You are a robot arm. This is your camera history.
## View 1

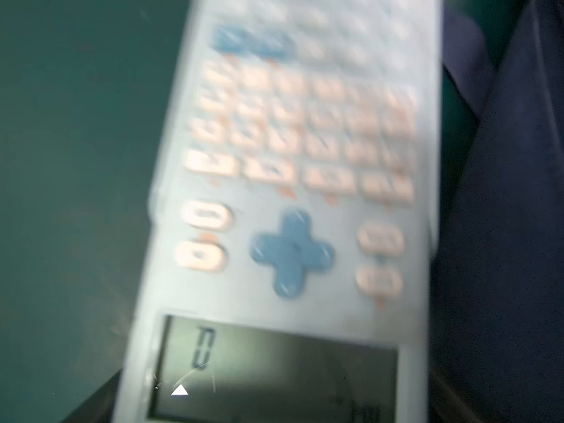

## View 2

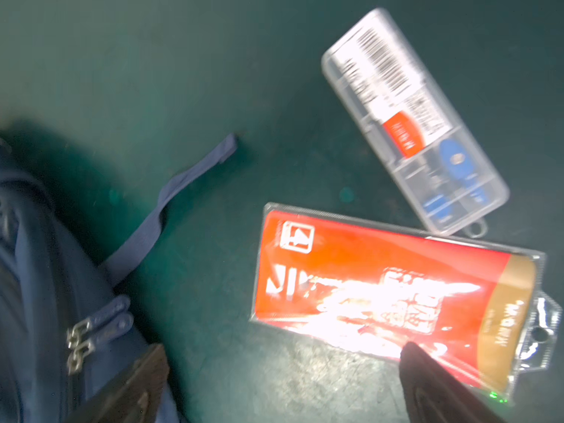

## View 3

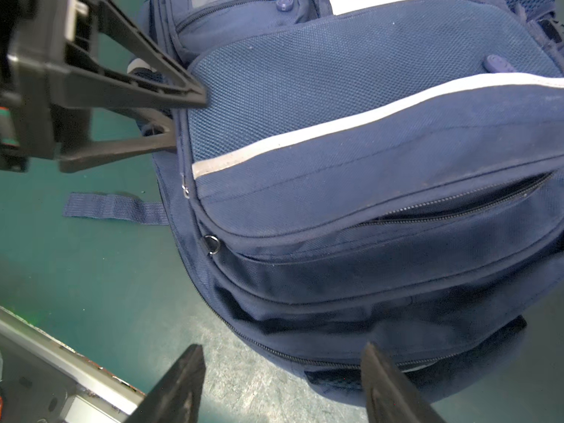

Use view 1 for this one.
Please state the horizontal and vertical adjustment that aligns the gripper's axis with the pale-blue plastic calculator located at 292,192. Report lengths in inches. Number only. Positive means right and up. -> [+0.2, +2.4]
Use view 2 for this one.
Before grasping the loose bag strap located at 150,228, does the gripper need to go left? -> Yes
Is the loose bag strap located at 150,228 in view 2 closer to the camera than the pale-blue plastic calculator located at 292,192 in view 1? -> No
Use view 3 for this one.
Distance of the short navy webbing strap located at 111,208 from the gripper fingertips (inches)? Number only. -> 10.4
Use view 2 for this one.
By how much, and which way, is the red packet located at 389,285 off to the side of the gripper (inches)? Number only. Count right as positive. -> +2.9
